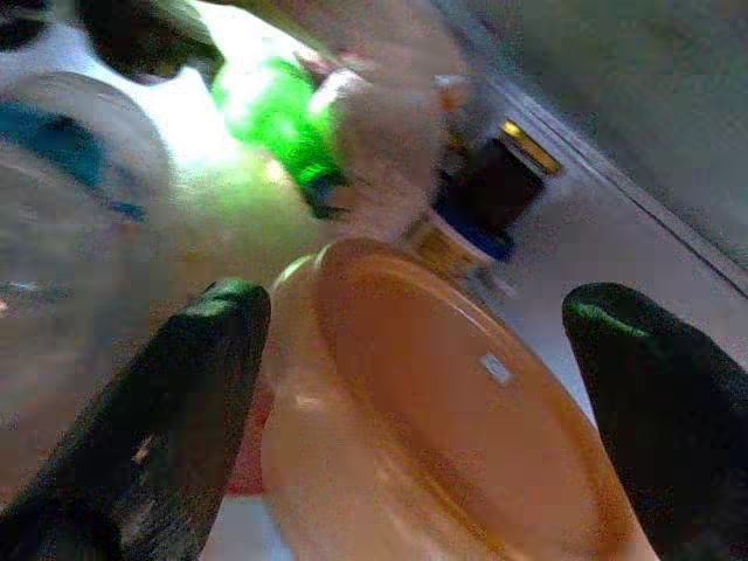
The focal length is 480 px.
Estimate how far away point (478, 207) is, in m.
0.375
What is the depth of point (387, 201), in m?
0.285
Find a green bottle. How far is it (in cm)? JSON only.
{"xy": [263, 99], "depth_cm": 28.0}
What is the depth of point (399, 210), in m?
0.292
